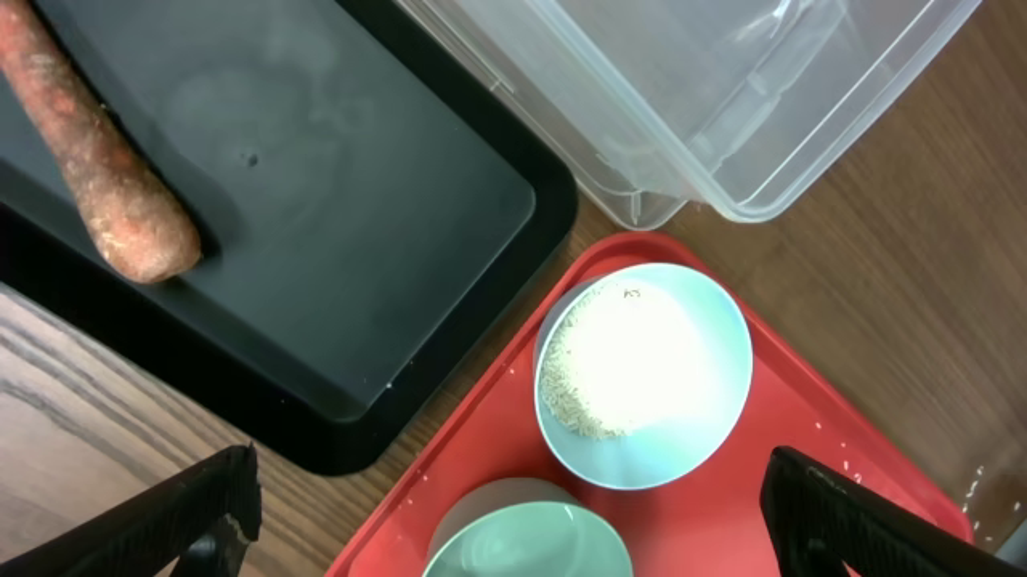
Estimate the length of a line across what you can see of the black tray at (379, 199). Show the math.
True span ≈ 21.1 cm
Edge pixels: (82, 71), (489, 322)
Span in pixels = √((489 − 82)² + (322 − 71)²) = 478 px
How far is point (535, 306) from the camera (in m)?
0.287
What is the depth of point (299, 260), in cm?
25.8
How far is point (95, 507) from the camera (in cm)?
25.9
